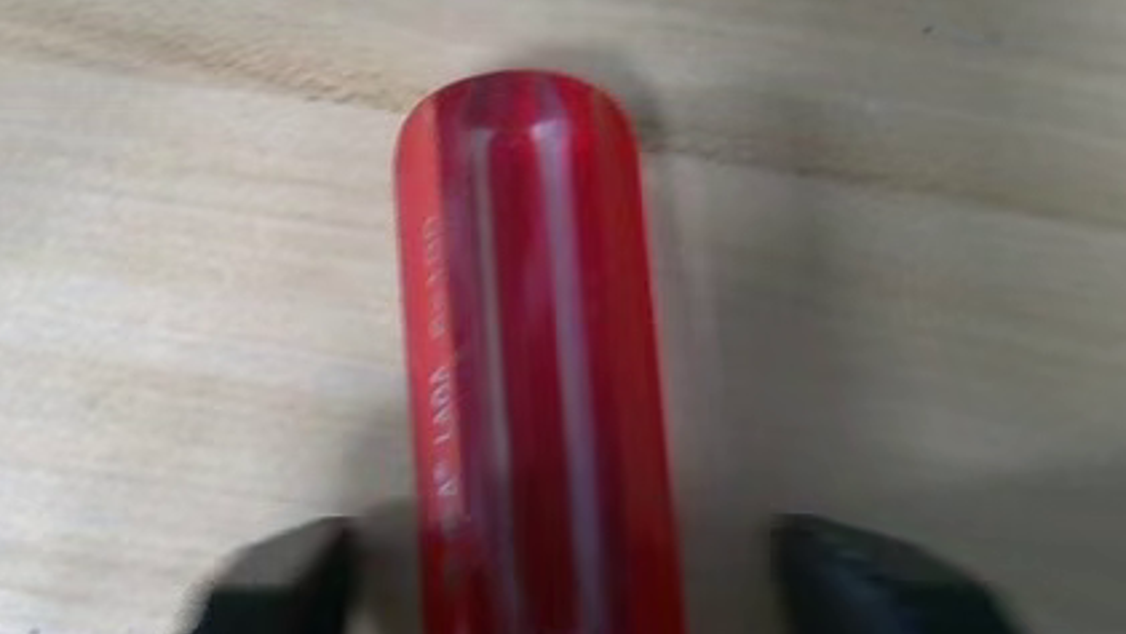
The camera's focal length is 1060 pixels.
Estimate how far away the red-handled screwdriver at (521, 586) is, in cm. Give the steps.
Physical size ≈ 2.4 cm
Endpoints: (420, 596), (681, 572)
Apparent size = √((681 - 420)² + (596 - 572)²) = 262 px
Distance from the camera = focal length · physical size / apparent size = 1060 · 2.4 / 262 = 9.7 cm
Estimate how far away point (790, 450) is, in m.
0.106
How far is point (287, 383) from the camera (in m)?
0.109
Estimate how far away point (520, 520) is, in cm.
9.4
